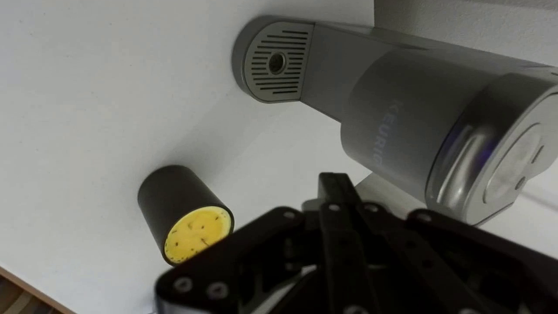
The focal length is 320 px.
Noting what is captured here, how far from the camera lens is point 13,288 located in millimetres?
444

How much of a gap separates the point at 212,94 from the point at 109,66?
12.2cm

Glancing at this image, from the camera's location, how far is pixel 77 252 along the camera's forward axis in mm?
402

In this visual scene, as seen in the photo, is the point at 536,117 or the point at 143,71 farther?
the point at 143,71

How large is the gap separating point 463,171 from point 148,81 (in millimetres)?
317

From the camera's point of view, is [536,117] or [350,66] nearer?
[536,117]

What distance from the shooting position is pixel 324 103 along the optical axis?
41.2 cm

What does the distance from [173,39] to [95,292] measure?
0.36 m

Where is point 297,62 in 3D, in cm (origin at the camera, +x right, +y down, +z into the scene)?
(2.4, -12.6, 41.8)

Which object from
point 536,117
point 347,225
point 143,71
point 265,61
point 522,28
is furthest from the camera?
point 522,28

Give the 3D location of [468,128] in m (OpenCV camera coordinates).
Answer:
(0.124, -0.020, 0.210)

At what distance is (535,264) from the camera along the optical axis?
0.10m

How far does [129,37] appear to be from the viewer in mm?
324

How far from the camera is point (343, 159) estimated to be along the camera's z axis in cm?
66.0

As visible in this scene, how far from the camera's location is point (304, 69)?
42.8cm

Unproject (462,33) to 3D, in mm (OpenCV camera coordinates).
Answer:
(348, -239, 609)

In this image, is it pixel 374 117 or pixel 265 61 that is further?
pixel 265 61

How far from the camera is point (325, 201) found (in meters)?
0.14

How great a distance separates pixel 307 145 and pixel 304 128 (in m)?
0.04

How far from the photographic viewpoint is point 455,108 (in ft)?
0.72

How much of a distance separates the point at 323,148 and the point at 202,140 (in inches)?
9.83

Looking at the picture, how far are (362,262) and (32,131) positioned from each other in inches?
13.78

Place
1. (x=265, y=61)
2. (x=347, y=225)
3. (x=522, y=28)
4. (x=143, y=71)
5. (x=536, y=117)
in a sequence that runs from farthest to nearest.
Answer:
(x=522, y=28), (x=265, y=61), (x=143, y=71), (x=536, y=117), (x=347, y=225)
